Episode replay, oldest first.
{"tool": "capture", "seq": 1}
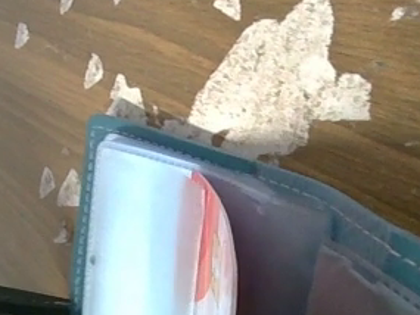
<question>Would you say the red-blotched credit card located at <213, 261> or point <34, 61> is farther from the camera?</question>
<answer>point <34, 61></answer>
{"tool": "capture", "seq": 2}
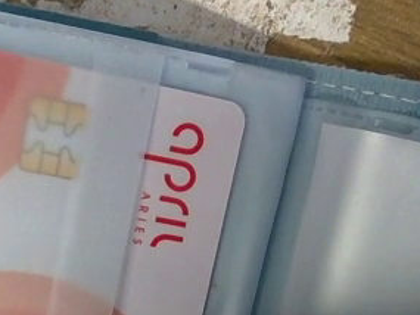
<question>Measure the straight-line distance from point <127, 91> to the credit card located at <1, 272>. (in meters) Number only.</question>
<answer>0.034</answer>
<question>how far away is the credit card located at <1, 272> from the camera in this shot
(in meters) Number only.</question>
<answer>0.089</answer>
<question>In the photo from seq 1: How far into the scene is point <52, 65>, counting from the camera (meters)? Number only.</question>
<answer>0.185</answer>
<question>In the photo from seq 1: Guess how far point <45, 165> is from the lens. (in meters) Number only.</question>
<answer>0.192</answer>
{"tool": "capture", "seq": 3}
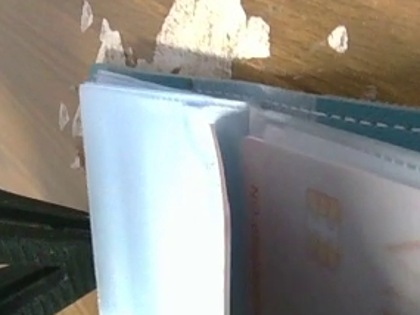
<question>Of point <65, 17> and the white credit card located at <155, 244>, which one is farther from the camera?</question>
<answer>point <65, 17></answer>
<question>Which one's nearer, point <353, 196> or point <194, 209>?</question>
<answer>point <353, 196></answer>
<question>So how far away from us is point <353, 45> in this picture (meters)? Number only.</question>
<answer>0.096</answer>
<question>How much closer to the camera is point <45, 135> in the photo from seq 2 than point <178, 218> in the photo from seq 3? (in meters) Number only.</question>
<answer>0.042</answer>
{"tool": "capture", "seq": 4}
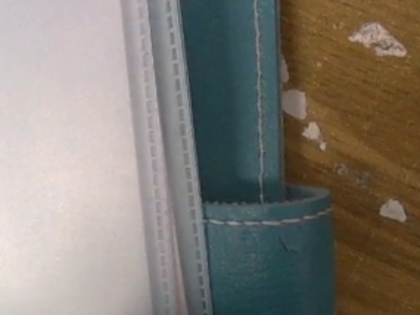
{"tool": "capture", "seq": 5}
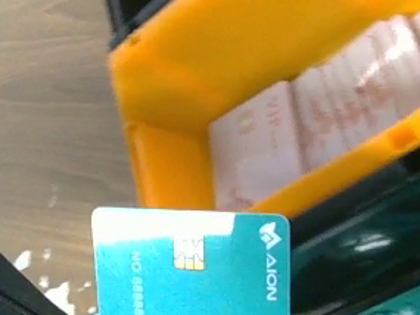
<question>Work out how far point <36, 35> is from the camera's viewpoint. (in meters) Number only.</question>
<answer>0.507</answer>
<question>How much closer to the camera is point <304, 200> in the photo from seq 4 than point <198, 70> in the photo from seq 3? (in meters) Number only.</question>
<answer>0.055</answer>
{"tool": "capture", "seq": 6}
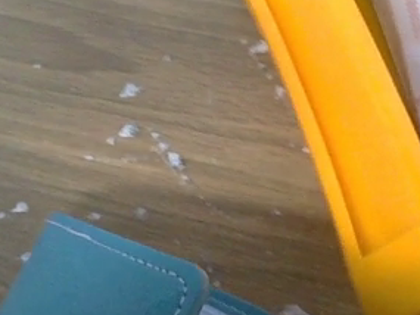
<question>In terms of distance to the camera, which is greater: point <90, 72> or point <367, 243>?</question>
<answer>point <90, 72></answer>
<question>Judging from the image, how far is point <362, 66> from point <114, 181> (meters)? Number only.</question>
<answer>0.090</answer>
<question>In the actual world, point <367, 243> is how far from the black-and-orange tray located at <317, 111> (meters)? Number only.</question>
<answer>0.033</answer>
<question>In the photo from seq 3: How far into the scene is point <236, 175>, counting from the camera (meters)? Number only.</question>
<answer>0.111</answer>
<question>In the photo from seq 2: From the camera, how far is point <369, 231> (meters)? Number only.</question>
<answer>0.083</answer>
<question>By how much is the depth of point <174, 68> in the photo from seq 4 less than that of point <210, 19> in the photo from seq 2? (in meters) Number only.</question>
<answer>0.021</answer>
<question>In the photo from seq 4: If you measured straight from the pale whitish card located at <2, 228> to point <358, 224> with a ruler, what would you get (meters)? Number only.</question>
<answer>0.057</answer>
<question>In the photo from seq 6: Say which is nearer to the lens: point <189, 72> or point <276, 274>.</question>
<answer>point <276, 274></answer>
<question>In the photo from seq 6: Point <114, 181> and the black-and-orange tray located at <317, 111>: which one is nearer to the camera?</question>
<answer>black-and-orange tray located at <317, 111></answer>
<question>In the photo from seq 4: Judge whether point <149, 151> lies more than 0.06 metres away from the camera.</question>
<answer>Yes</answer>
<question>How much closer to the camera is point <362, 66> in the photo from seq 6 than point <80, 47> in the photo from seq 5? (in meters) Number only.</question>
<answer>0.329</answer>
